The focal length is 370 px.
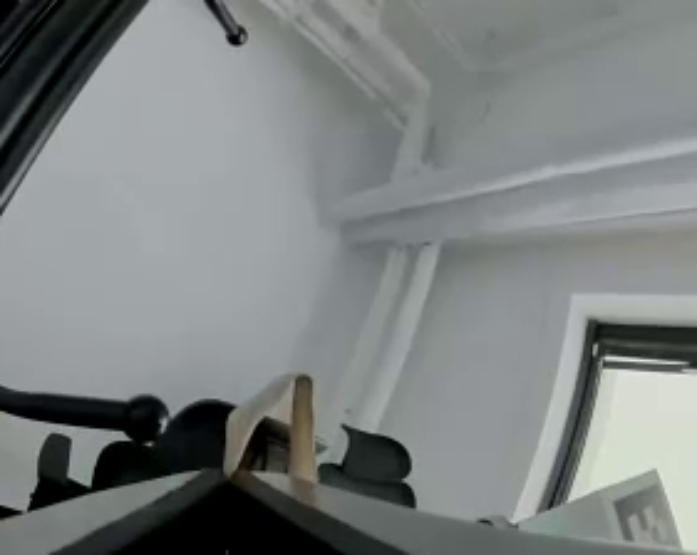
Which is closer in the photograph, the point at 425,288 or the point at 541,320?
the point at 541,320

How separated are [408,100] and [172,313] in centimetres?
168.6

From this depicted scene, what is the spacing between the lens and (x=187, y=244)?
1.545m

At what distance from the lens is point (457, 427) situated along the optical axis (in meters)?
1.493

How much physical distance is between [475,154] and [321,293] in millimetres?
1065

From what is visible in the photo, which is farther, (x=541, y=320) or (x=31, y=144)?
(x=541, y=320)

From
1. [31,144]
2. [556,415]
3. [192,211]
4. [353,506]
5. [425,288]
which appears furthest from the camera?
[425,288]

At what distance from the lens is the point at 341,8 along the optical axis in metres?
1.617

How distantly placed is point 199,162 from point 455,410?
5.088ft

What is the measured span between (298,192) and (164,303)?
36.27 inches

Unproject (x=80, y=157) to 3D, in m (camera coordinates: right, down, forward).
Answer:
(-1.071, -0.526, 1.242)

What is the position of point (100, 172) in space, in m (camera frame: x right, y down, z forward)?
(-1.004, -0.464, 1.298)

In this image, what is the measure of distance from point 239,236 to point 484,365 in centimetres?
121.6

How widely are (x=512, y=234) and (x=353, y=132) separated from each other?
1125mm

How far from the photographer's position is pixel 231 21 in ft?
0.962

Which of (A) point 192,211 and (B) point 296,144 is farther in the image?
(B) point 296,144

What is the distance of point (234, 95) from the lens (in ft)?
5.710

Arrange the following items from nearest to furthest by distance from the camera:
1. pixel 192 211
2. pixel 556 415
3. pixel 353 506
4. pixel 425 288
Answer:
pixel 353 506 < pixel 556 415 < pixel 192 211 < pixel 425 288

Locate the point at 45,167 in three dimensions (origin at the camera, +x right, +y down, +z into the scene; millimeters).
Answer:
(-1177, -474, 1143)

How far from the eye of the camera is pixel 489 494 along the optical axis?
1298mm

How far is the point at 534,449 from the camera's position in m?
1.304

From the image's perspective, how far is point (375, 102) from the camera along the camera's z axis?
2066 millimetres

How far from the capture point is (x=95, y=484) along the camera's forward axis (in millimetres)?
473
